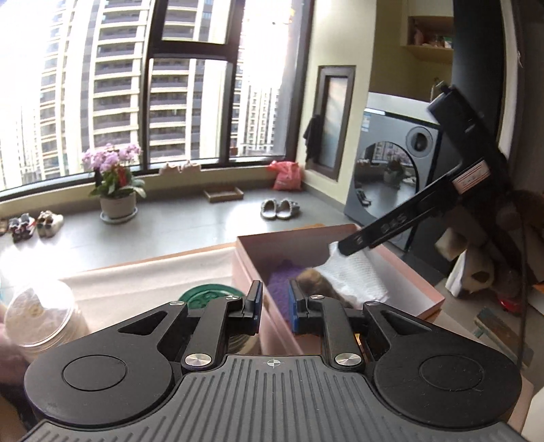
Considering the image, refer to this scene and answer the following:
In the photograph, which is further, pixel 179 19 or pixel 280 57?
pixel 280 57

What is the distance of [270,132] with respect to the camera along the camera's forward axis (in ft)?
7.505

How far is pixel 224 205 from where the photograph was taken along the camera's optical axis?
1859 millimetres

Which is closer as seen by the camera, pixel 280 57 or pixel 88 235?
pixel 88 235

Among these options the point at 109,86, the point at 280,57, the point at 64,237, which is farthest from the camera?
the point at 280,57

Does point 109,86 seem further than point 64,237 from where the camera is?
Yes

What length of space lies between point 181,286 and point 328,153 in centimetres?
194.9

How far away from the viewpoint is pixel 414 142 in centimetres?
129.6

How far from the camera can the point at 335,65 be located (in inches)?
69.06

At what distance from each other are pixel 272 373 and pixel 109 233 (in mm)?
1614

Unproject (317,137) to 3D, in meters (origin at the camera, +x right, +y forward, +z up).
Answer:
(0.387, 2.101, 0.755)

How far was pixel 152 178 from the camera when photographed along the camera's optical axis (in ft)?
5.867

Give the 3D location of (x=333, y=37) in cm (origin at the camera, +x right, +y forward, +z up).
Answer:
(51.0, 166.7, 157.8)

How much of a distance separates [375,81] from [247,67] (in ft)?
3.467

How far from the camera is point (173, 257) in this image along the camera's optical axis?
13.85 inches

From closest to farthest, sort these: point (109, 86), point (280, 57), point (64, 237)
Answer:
point (64, 237)
point (109, 86)
point (280, 57)

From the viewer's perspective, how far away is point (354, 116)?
5.662 ft

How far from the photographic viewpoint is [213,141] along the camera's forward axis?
6.730 feet

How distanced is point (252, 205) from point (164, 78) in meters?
1.231

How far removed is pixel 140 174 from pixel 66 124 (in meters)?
0.768

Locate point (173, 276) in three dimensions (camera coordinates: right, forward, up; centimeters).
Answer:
(-13.2, 31.8, -7.0)

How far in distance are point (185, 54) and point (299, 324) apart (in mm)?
2061

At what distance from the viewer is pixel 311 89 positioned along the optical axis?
6.706 ft
